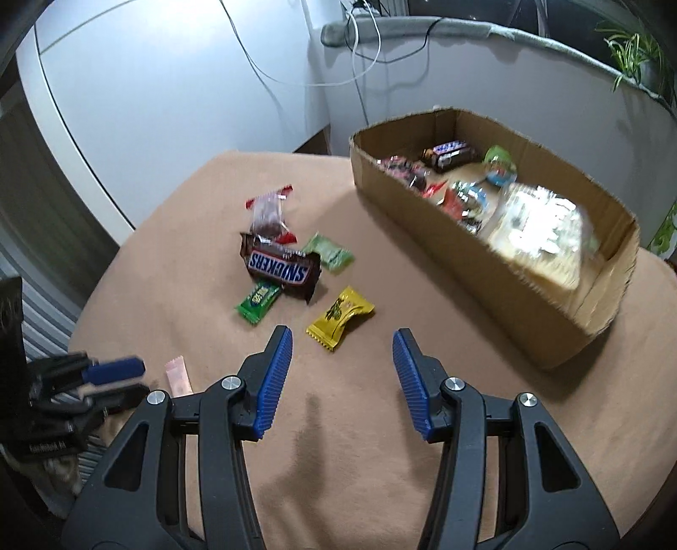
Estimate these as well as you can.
What depth would a depth sensor at the camera report for the pink packet at x=177, y=376? I need it in m. Number only.
Answer: 0.17
How far apart, point to point, are the cardboard box at x=507, y=291 and the pink packet at x=177, y=376? I need it in m. Number only.
Answer: 0.25
Tell me the distance between the bright green candy at x=258, y=301 and the pale green candy at x=331, y=252. I need it in m. Number only.
Answer: 0.07
If you stretched a string from the yellow candy at x=340, y=317 straight to the surface at x=360, y=248, how long would it be? I need it in m. Number only.
Answer: 0.07
what depth is the surface at x=528, y=298 at
I need it in m. Number only.
Answer: 0.11
